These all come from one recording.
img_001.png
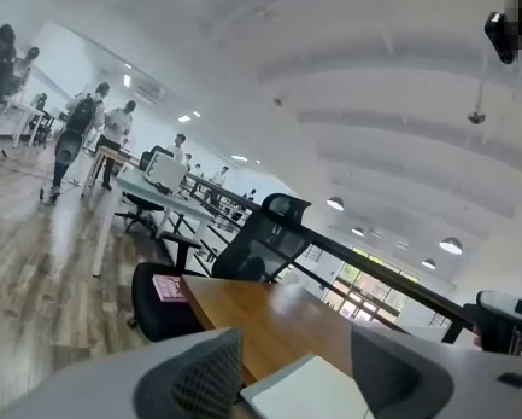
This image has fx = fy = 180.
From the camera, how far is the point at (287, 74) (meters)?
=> 3.21 m
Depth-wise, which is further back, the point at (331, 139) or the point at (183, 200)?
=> the point at (331, 139)
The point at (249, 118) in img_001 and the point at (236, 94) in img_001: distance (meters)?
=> 0.60 m
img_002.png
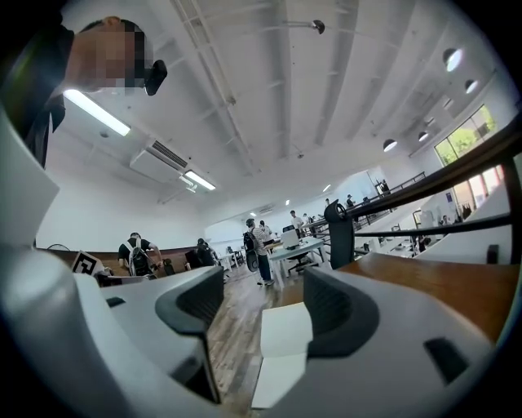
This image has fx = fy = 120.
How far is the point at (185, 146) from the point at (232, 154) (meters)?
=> 1.27 m
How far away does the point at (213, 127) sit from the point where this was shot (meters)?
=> 2.27 m
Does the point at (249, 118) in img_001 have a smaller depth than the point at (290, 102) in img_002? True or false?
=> false
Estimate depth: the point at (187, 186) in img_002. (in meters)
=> 2.83 m
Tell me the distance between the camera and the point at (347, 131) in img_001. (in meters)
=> 3.85 m
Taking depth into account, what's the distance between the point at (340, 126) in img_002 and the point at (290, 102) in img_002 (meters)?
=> 2.48 m
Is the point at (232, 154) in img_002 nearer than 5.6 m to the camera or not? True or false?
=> true
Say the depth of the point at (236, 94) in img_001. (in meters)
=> 3.66 m
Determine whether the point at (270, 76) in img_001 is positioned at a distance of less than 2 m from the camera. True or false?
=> false
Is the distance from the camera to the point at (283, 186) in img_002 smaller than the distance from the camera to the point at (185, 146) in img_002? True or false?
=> false
